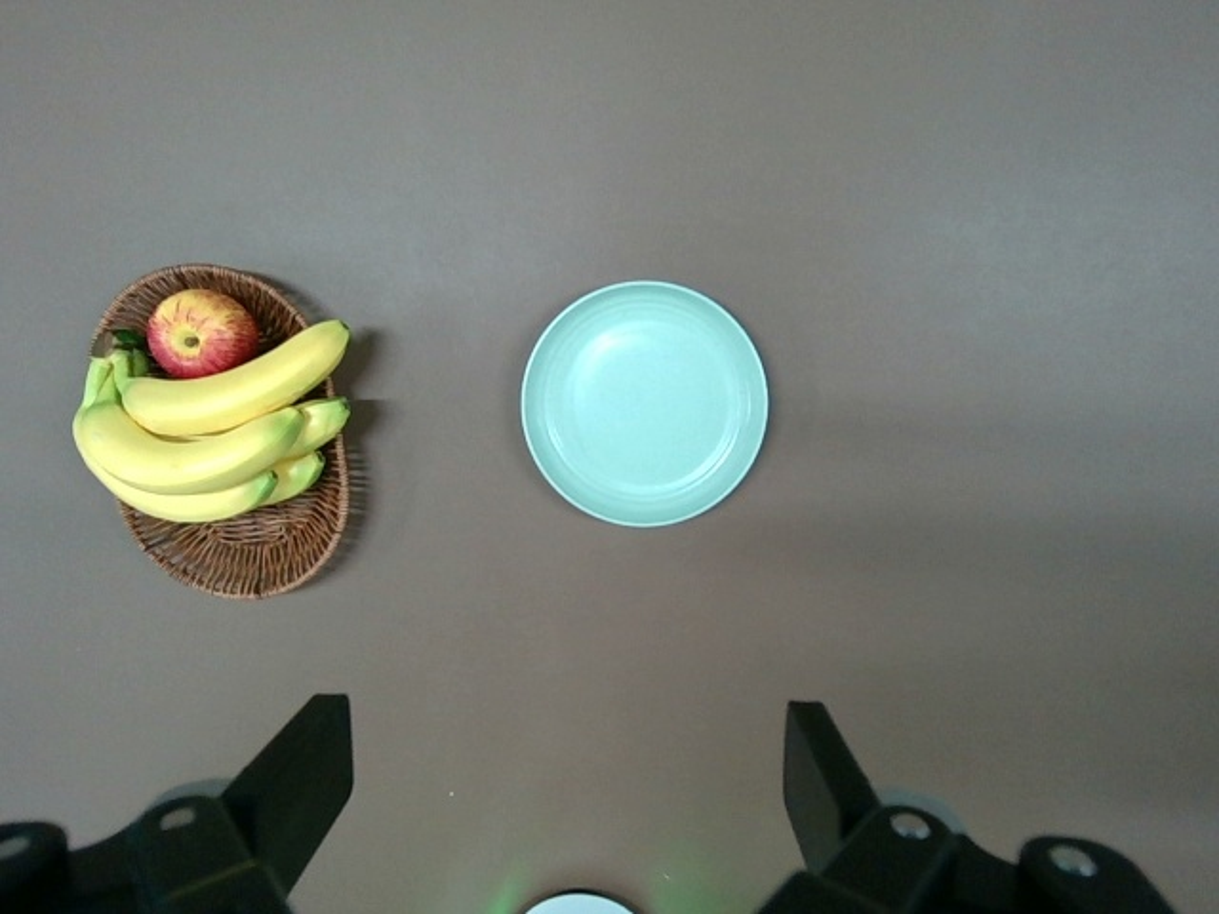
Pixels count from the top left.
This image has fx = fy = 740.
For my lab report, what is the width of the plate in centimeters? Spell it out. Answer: twenty centimetres
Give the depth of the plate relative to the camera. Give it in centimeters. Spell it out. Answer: sixty-one centimetres
